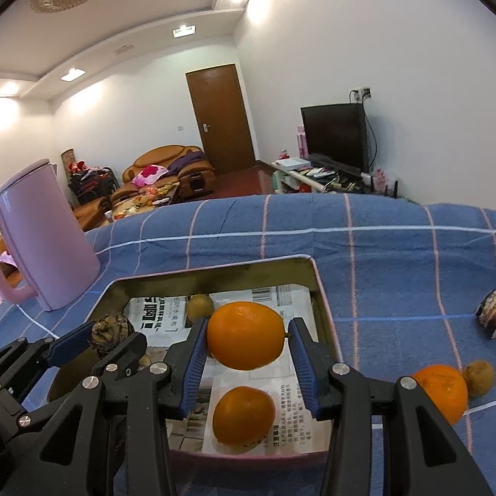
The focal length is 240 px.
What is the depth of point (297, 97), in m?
1.908
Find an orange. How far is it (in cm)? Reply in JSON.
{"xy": [245, 333], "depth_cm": 10.0}
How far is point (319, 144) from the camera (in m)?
1.602
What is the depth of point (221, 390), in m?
0.151
